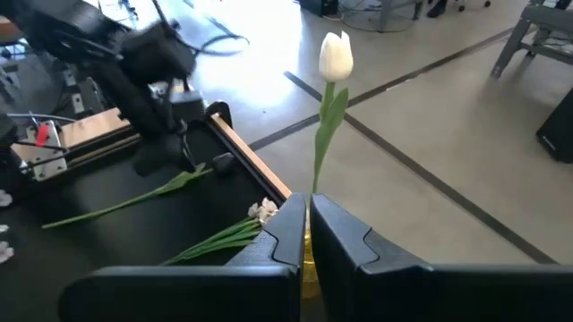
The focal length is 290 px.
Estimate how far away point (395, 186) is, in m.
1.624
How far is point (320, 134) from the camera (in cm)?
30.4
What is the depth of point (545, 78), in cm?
237.1
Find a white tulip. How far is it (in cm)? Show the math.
Location: (336, 55)
Opposite edges: (336, 34), (336, 81)
Size in pixels = 81 - 34 = 47 px
Real size: about 4.4 cm
Depth = focal length * real size / size in pixels = 290 * 4.4 / 47 = 27.1 cm
